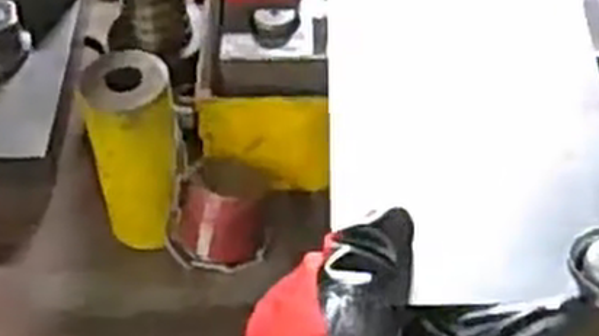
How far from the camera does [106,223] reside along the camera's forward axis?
544 mm

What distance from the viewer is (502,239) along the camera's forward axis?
437mm

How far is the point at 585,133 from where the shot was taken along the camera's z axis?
1.538 ft

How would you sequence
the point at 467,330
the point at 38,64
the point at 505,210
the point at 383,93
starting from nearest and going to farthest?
the point at 467,330 < the point at 505,210 < the point at 383,93 < the point at 38,64

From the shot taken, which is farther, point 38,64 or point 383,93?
point 38,64

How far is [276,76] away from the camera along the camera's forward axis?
1.684 ft

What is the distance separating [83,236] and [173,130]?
3.22 inches

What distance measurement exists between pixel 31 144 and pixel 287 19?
14.8cm

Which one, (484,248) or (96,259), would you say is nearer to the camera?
(484,248)

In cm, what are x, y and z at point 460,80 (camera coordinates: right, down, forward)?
(7.3, -3.9, 50.2)

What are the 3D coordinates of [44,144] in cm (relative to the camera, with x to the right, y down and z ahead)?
(-13.0, -1.2, 56.2)

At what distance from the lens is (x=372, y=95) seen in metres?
0.493

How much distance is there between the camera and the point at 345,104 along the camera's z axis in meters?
0.490

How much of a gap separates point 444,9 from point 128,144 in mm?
167

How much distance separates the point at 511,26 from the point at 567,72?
0.140ft

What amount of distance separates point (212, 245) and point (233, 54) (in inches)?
3.51

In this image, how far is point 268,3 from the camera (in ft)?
1.753

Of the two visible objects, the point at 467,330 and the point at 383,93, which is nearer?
the point at 467,330

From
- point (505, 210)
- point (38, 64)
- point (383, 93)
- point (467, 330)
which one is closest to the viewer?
point (467, 330)

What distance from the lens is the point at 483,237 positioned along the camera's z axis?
0.438 metres

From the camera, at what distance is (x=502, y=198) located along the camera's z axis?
1.483ft

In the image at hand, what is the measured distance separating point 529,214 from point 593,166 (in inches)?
1.41

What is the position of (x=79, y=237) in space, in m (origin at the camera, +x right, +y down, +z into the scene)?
(-0.108, 0.034, 0.541)
